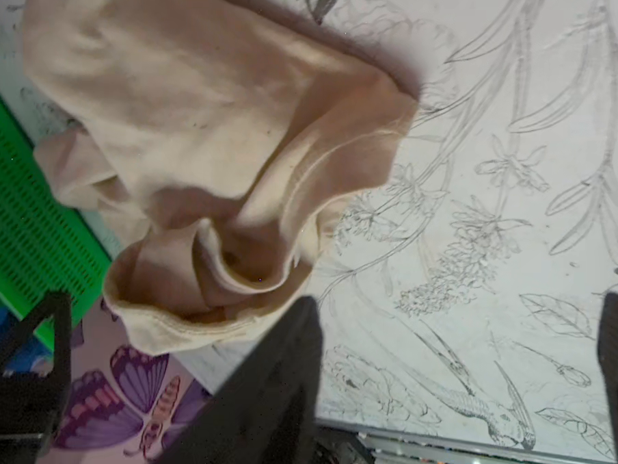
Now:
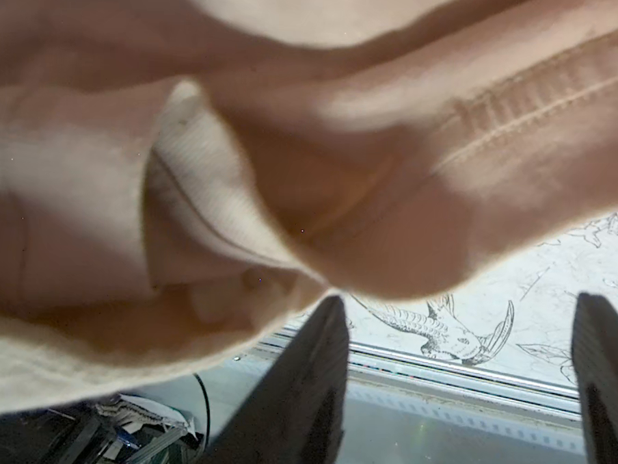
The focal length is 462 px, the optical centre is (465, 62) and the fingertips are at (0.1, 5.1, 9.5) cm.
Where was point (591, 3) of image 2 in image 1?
[288, 157]
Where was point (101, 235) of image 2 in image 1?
[185, 278]
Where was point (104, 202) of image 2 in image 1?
[184, 264]
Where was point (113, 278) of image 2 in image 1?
[192, 297]
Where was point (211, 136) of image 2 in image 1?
[213, 237]
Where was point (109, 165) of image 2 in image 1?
[183, 250]
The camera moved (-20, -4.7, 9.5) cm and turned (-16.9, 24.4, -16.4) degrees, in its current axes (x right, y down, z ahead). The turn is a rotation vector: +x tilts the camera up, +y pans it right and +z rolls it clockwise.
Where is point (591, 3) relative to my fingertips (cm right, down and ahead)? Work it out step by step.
In image 1: (288, 157)
Lens distortion: small
Corrected for the turn = (288, 157) rotated by (16.9, -24.4, 16.4) degrees = (-8, -80)
Shift in x = -8 - 591 = -599 px
Pixels from centre = -8 - 465 = -473 px
Depth = (focal length * move right - pixels from centre * move ahead) / shift = (462 * (-20) - (-473) * 9.5) / (-599) = (-9240 - (-4493.5)) / (-599) = -4746.5 / (-599) = 7.9 cm
Right of the camera = (x - centre x) * depth / focal length = (591 - 465) * 7.9 / 462 = 2.2 cm
Down from the camera = (y - centre y) * depth / focal length = (3 - 62) * 7.9 / 462 = -1.0 cm
Offset = (right, down, depth) - fingertips = (2.2, -1.0, 7.9) - (0.1, 5.1, 9.5) = (2.1, -6.1, -1.6) cm
Is that point where the fingertips would close? no
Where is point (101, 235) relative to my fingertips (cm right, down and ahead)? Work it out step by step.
In image 1: (185, 278)
Lens distortion: small
Corrected for the turn = (185, 278) rotated by (16.9, -24.4, 16.4) degrees = (-220, 39)
Shift in x = -220 - 101 = -321 px
Pixels from centre = -220 - 465 = -685 px
Depth = (focal length * move right - pixels from centre * move ahead) / shift = (462 * (-20) - (-685) * 9.5) / (-321) = (-9240 - (-6507.5)) / (-321) = -2732.5 / (-321) = 8.5 cm
Right of the camera ~ -6.7 cm
Down from the camera ~ 3.0 cm
Offset = (right, down, depth) - fingertips = (-6.7, 3.0, 8.5) - (0.1, 5.1, 9.5) = (-6.8, -2.1, -1.0) cm
Is that point where the fingertips would close? no
